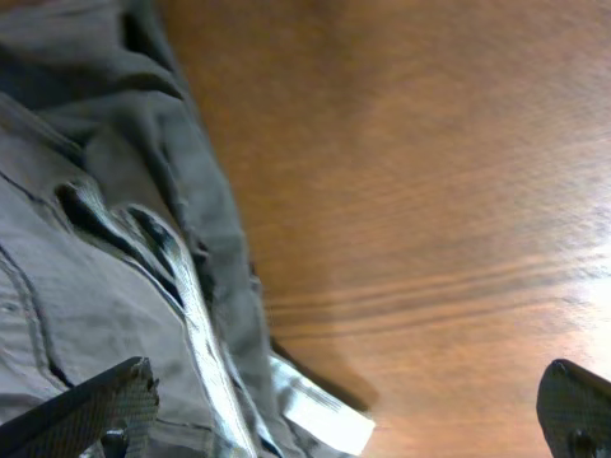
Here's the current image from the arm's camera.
Question: Tool tip moves 60mm along its heading. Still short of the grey cloth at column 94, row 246 afterwards? (yes/no)
Answer: Yes.

Question: Horizontal alignment with the grey cloth requires moving which way, left or right?
Answer: Left.

